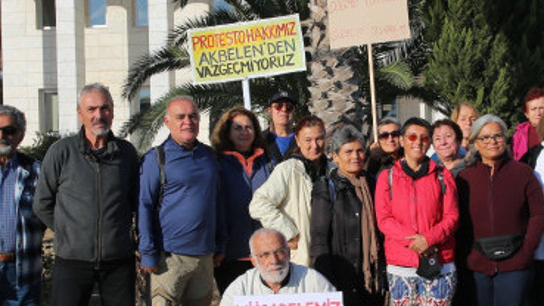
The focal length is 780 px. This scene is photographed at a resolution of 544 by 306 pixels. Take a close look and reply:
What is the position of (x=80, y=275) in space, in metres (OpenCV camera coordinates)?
(-1.20, 0.78, 5.06)

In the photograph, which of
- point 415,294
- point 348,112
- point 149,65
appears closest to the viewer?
point 415,294

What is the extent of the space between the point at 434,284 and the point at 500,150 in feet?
3.27

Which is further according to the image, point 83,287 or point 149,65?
point 149,65

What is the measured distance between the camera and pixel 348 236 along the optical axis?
503 cm

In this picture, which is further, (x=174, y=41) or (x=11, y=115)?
(x=174, y=41)

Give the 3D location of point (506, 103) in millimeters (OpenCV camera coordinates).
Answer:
(3226, -684, 10424)

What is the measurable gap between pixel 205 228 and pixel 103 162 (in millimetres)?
766

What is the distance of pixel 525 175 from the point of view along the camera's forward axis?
500 cm

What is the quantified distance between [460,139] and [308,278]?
189cm

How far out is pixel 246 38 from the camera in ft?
26.9

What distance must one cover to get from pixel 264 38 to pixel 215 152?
9.10ft

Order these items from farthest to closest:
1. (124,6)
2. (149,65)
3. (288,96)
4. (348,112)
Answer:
(124,6) > (149,65) > (348,112) > (288,96)

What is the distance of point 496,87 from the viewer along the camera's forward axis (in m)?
10.2

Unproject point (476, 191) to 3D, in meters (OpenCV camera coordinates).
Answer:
(1.37, 0.26, 5.08)

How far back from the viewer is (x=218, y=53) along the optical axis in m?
8.30

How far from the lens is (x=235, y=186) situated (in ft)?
18.1

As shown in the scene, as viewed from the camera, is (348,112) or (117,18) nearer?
(348,112)

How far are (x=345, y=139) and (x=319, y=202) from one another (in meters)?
0.46

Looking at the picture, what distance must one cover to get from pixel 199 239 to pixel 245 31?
3.59 m

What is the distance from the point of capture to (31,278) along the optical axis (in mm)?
5334

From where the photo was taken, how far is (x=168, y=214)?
5.11 meters

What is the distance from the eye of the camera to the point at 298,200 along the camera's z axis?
518cm
